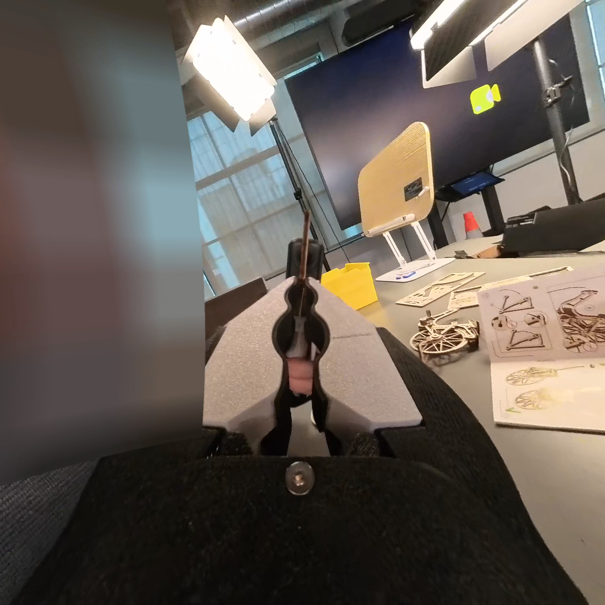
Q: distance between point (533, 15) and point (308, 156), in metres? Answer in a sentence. That's roughly 2.64 m.
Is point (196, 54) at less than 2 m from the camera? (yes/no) Yes
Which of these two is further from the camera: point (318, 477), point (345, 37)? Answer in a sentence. Point (345, 37) is the farther one.
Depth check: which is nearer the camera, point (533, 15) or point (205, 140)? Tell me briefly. Looks like point (533, 15).
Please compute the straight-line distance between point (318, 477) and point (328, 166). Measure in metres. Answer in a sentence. The distance is about 1.84 m.
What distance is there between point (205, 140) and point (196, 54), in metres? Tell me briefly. roughly 2.39 m
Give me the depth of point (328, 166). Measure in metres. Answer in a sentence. The depth is 1.64 m.
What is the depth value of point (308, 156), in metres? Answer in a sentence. The camera is 2.94 m from point (308, 156).
